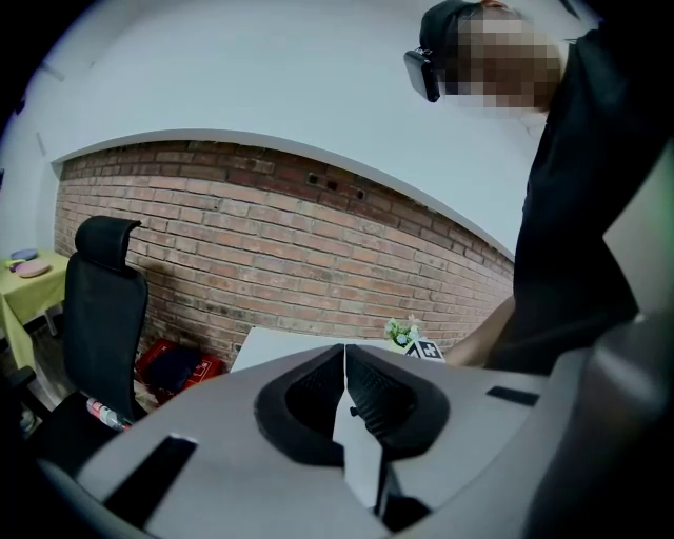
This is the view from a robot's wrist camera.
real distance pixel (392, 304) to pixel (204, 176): 98.8 centimeters
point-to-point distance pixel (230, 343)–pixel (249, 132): 82.3 centimeters
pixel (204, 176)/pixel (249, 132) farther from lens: pixel (204, 176)
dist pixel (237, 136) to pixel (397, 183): 57.4 centimeters
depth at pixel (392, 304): 73.7 centimeters
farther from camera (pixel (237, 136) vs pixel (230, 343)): pixel (230, 343)
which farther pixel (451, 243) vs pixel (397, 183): pixel (451, 243)
